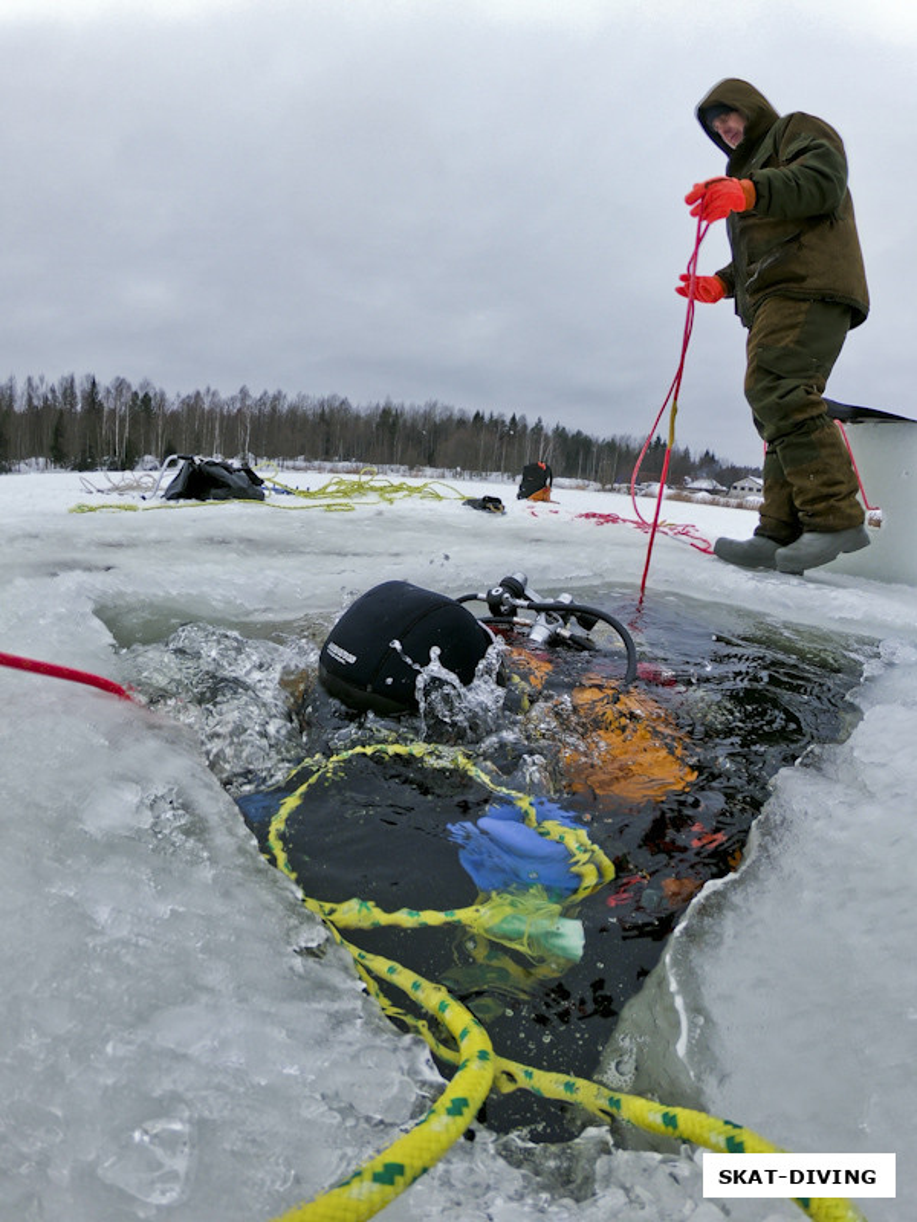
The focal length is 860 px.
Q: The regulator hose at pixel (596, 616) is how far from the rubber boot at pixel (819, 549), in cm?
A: 127.1 cm
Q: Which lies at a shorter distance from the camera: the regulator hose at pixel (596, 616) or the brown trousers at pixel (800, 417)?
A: the regulator hose
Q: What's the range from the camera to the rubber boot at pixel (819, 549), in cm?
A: 293.1 cm
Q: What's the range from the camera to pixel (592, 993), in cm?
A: 123.1 cm
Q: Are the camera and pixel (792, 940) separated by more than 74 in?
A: no
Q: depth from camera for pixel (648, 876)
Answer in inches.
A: 55.7 in
